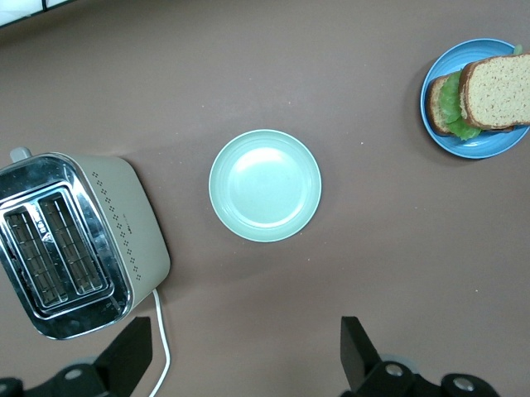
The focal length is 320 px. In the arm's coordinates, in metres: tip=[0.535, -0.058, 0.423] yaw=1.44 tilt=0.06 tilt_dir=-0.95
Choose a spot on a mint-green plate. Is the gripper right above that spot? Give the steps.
Mint-green plate: pixel (266, 182)
Spot straight below the gripper: (273, 205)
Offset right in the image ≈ -0.012 m
Offset up in the image ≈ 0.042 m
Image right, in the arm's axes = (cos(yaw), sin(yaw)) = (cos(1.44), sin(1.44)) = (0.130, 0.991)
Image up, in the arm's axes = (-sin(yaw), cos(yaw)) = (-0.991, 0.130)
Move = offset right * image right + offset up * image up = -0.012 * (0.130, 0.991) + 0.042 * (-0.991, 0.130) = (-0.043, -0.006) m
Goal = tip + move = (0.535, -0.058) + (-0.043, -0.006) = (0.492, -0.064) m
Length of the move = sqrt((-0.043)^2 + (-0.006)^2) = 0.043 m
Lined up (within 0.02 m)? 0.043 >= 0.02, so no
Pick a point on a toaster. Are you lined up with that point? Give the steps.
Toaster: pixel (84, 251)
Spot straight below the gripper: (273, 205)
Offset right in the image ≈ -0.258 m
Offset up in the image ≈ -0.037 m
Image right, in the arm's axes = (cos(yaw), sin(yaw)) = (cos(1.44), sin(1.44)) = (0.130, 0.991)
Image up, in the arm's axes = (-sin(yaw), cos(yaw)) = (-0.991, 0.130)
Move = offset right * image right + offset up * image up = -0.258 * (0.130, 0.991) + (-0.037) * (-0.991, 0.130) = (0.003, -0.260) m
Goal = tip + move = (0.535, -0.058) + (0.003, -0.260) = (0.538, -0.318) m
Length of the move = sqrt(0.003^2 + (-0.260)^2) = 0.260 m
Lined up (within 0.02 m)? 0.260 >= 0.02, so no
